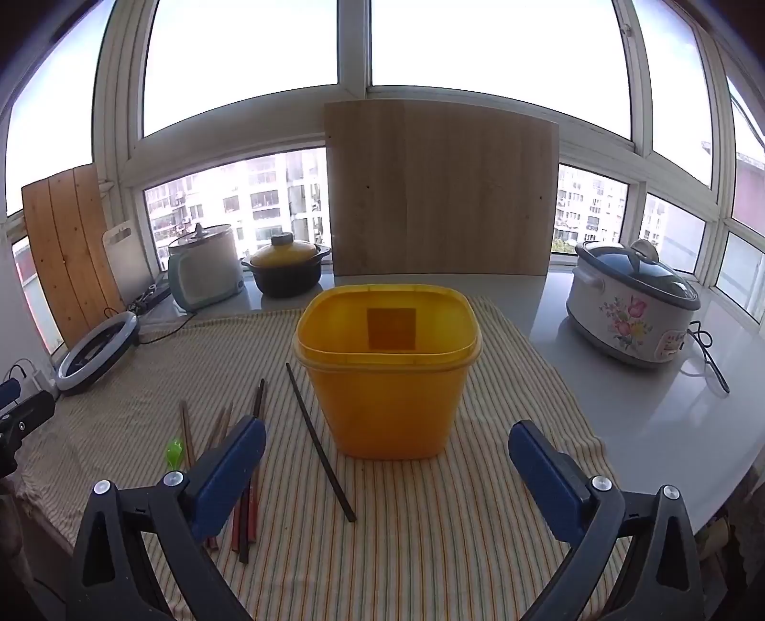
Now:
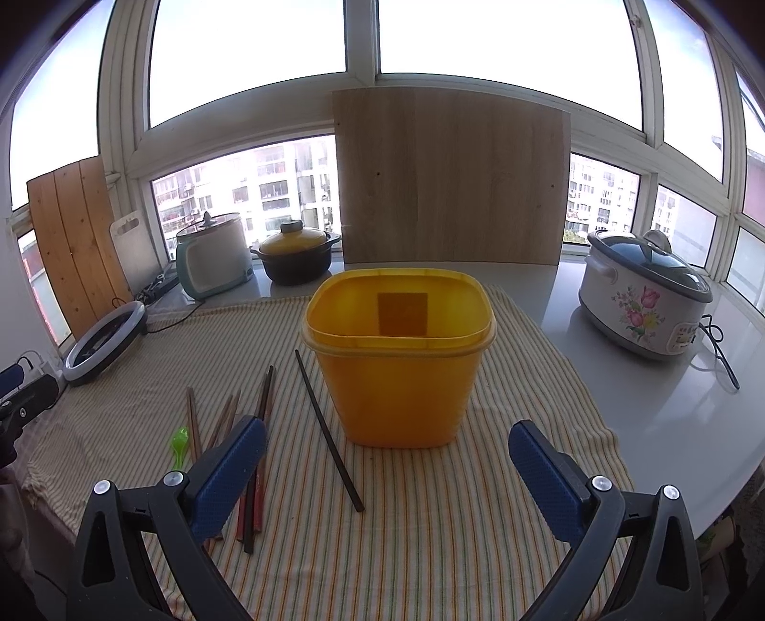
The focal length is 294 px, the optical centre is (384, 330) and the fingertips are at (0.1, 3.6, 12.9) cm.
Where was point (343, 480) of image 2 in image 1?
[335, 491]
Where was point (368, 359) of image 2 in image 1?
[358, 374]
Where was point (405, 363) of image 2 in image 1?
[393, 379]
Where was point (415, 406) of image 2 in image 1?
[404, 419]
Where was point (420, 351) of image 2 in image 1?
[408, 367]
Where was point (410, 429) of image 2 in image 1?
[400, 441]
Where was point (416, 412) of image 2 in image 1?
[405, 425]
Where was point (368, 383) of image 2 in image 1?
[358, 397]
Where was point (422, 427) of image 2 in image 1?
[412, 439]
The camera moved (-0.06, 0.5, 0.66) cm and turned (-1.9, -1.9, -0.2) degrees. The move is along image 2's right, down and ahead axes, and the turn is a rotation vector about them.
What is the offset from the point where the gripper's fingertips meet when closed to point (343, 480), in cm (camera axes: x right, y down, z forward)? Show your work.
In image 1: (335, 491)
Lens distortion: too large to triangulate
Depth ~ 24.2 cm
Right of the camera ~ -3.7 cm
Down from the camera ~ 13.8 cm
Offset = (right, down, depth) - fingertips = (-3.7, 13.8, 24.2) - (0.1, 3.6, 12.9) = (-3.8, 10.2, 11.3) cm
Is that point where the fingertips would close? no
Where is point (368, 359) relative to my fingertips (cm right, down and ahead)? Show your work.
In image 1: (358, 374)
Lens distortion: small
Without the rotation = (358, 374) rotated by (1.9, 1.9, 0.2) degrees = (368, 364)
Shift in y = 364 - 359 = 5 px, too small to triangulate
Depth ~ 19.3 cm
Right of the camera = (x - centre x) * depth / focal length = (368 - 384) * 19.3 / 294 = -1.1 cm
Down from the camera = (y - centre y) * depth / focal length = (359 - 330) * 19.3 / 294 = 1.9 cm
Offset = (right, down, depth) - fingertips = (-1.1, 1.9, 19.3) - (0.1, 3.6, 12.9) = (-1.2, -1.7, 6.4) cm
Is that point where the fingertips would close? no
